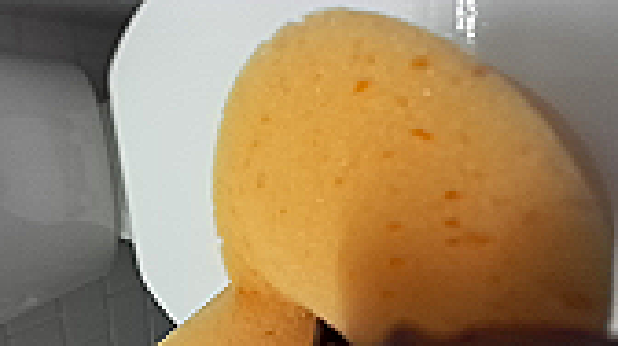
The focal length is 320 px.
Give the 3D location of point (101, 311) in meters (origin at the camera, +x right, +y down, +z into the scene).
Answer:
(-0.400, 0.272, 0.641)

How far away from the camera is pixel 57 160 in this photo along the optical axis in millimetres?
395

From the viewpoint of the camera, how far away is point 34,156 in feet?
1.253

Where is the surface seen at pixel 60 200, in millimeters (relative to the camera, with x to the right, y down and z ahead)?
(-299, 31, 398)

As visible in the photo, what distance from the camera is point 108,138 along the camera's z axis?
43.6cm

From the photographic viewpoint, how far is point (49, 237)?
0.403m

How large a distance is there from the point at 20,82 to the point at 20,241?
194 mm

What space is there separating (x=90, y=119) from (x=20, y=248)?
177 mm

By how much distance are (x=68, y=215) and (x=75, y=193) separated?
3.0 cm

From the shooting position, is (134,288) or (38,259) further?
(134,288)

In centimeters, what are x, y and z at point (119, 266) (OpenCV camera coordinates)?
(-37.5, 18.9, 66.5)

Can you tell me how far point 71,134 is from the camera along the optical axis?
0.407 metres

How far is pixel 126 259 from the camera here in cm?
67.3

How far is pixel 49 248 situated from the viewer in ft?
1.341

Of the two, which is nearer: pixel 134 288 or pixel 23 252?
pixel 23 252

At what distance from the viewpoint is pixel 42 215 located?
38.9 cm

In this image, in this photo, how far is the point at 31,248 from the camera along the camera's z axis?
393 mm

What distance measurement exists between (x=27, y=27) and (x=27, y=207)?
33.1cm

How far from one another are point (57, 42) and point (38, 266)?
1.232ft

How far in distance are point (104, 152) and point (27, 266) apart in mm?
168
